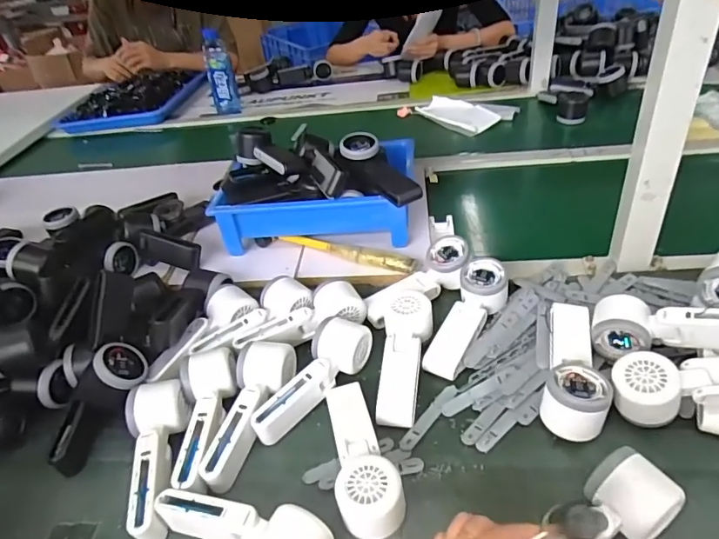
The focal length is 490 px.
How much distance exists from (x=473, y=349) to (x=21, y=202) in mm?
976

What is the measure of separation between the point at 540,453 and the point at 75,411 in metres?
0.502

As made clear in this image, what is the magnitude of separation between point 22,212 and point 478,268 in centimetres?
94.8

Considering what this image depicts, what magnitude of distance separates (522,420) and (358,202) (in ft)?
1.219

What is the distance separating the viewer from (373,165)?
722 millimetres

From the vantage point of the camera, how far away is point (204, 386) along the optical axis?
1.820 ft

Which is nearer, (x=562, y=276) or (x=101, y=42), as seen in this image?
(x=562, y=276)

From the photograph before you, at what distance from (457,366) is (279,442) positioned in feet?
0.705

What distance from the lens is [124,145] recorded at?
1.358 meters

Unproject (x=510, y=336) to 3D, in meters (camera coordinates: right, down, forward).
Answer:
(0.178, 0.079, 0.581)

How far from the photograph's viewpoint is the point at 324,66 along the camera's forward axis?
1.529 meters

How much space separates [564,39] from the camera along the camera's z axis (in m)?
1.238

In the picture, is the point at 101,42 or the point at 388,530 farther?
the point at 101,42

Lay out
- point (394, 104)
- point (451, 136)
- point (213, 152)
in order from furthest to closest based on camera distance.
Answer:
point (213, 152) → point (394, 104) → point (451, 136)

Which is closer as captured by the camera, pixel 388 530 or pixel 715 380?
pixel 388 530

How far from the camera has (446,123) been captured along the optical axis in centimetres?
111.5

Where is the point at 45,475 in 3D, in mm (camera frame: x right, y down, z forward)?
(-341, 224, 534)

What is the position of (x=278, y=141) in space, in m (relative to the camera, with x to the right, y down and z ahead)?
(-0.209, -0.333, 1.278)

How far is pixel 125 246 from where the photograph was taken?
2.499ft

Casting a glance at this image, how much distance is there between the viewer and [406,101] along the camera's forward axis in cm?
125.5

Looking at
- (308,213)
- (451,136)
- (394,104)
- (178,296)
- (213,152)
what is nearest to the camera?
(178,296)

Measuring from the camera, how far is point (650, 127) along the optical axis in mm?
540

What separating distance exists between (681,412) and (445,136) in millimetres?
764
